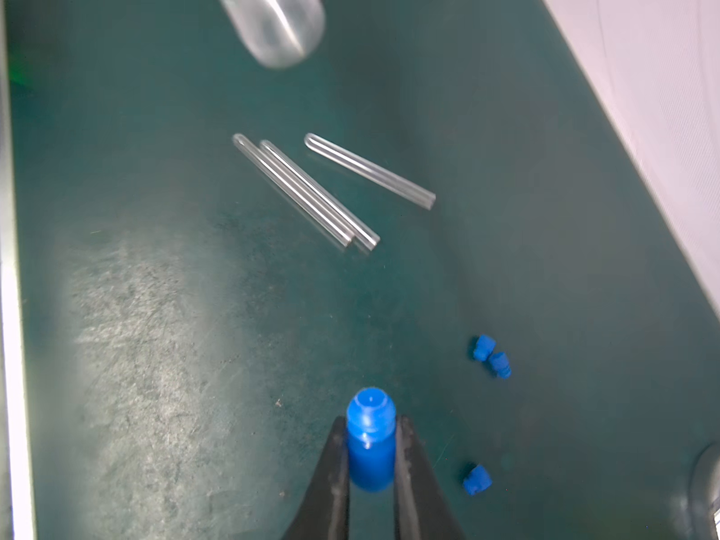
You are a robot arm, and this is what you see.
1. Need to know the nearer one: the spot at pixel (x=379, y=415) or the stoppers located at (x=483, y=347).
The spot at pixel (x=379, y=415).
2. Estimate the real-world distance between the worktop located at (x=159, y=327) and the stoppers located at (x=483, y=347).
About 295 mm.
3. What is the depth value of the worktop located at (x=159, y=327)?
About 254 mm.
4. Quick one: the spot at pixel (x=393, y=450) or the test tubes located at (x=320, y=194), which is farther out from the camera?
The test tubes located at (x=320, y=194).
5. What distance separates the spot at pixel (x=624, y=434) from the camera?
About 320 mm.
